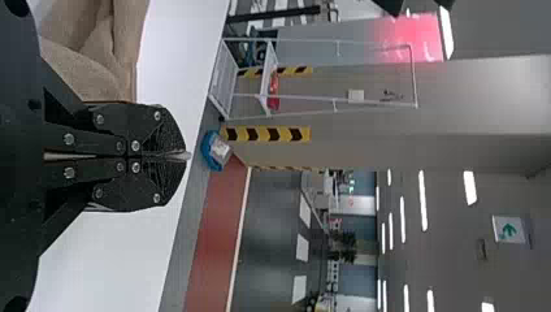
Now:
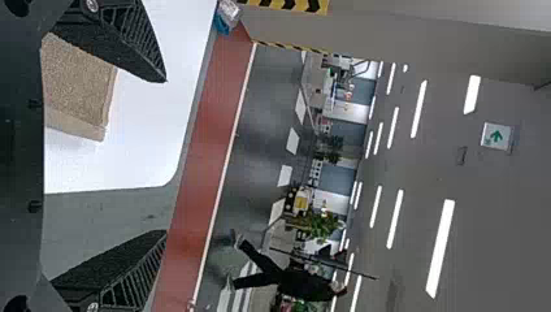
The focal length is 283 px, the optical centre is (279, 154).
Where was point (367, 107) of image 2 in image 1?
[372, 197]
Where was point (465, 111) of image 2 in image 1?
[469, 201]
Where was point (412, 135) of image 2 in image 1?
[424, 228]
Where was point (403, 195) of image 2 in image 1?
[434, 298]
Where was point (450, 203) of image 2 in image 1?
[488, 306]
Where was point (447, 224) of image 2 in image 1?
out of view
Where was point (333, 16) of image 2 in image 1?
[316, 142]
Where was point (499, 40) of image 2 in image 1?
[475, 145]
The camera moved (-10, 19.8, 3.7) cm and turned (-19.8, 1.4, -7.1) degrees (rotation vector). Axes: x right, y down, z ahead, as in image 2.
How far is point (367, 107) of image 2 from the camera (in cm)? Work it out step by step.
Match in image 1: (372, 197)
Lens distortion: small
Without the rotation = (372, 197) rotated by (19.8, -1.4, 7.1) degrees = (365, 109)
Disparity in x = 365 - 367 = -2 px, too small to triangulate
Depth ≈ 1359.7 cm
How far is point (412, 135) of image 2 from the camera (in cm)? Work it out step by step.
Match in image 1: (424, 228)
Lens distortion: small
Without the rotation = (424, 228) rotated by (19.8, -1.4, 7.1) degrees = (406, 144)
Disparity in y = 144 - 135 = 9 px, too small to triangulate
Depth ≈ 616.8 cm
